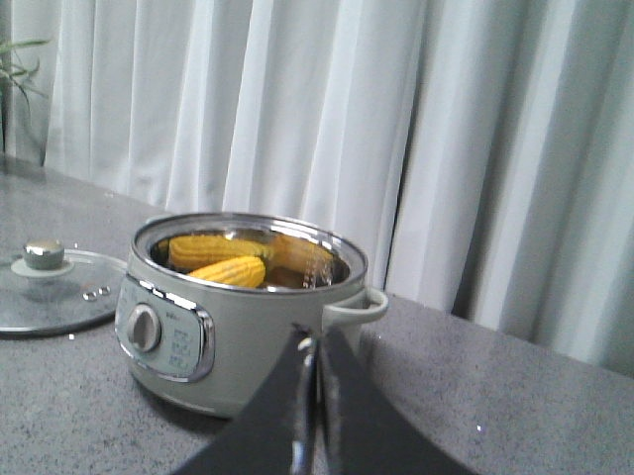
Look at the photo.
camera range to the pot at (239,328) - 15.6 in
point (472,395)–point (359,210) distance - 14.0 in
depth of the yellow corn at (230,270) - 20.4 in
